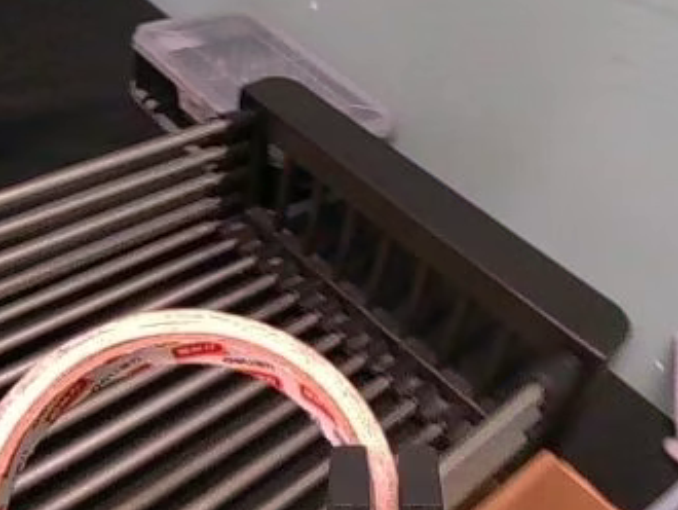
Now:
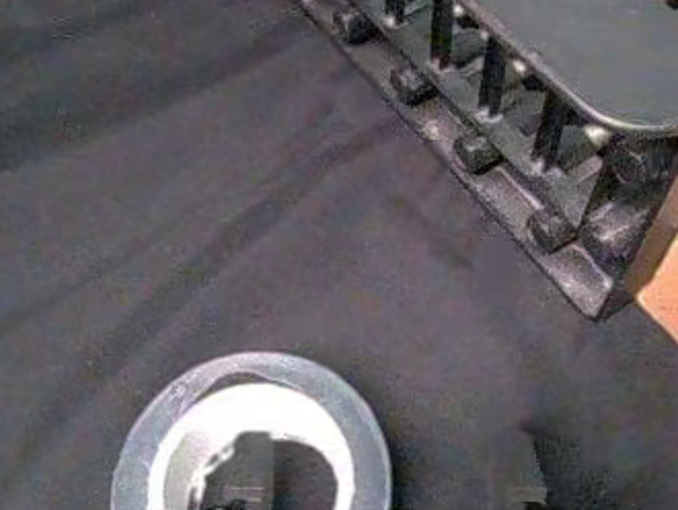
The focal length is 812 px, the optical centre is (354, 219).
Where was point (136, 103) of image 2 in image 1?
out of view
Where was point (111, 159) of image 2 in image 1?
out of view
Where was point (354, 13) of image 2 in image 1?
out of view
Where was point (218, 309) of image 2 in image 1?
out of view
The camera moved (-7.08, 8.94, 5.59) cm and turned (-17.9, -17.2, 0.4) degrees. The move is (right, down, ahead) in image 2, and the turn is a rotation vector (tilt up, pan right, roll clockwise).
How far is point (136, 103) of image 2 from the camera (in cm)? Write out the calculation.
Match in image 1: out of view, so can't triangulate
Depth by eye ≈ 26.2 cm
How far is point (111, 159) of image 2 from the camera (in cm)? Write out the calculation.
Match in image 1: out of view, so can't triangulate
Depth by eye ≈ 25.0 cm
